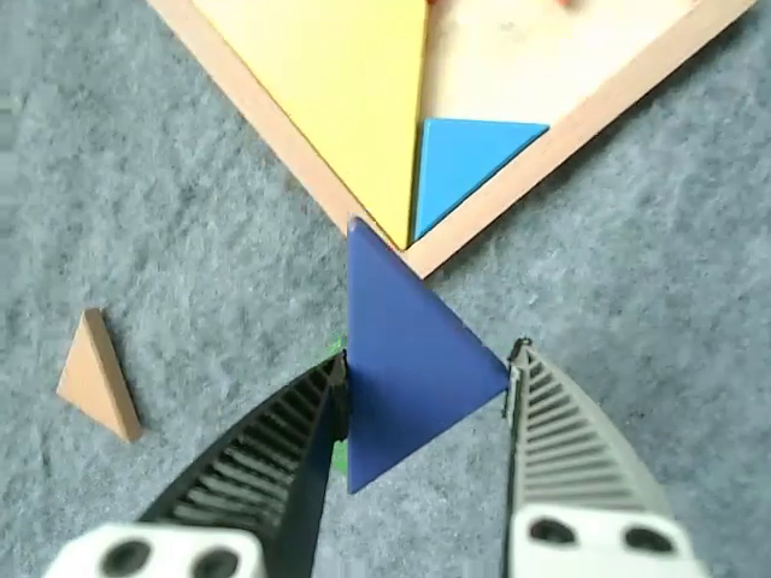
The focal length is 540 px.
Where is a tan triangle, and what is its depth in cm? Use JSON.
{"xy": [98, 375], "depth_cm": 18.9}
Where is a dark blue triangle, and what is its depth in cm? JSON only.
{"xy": [404, 326], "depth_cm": 11.7}
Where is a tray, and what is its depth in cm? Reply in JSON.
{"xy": [578, 114], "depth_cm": 14.8}
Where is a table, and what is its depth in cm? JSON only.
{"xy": [146, 181], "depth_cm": 18.0}
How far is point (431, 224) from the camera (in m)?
0.160
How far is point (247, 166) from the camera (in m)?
0.173
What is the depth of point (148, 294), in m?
0.189
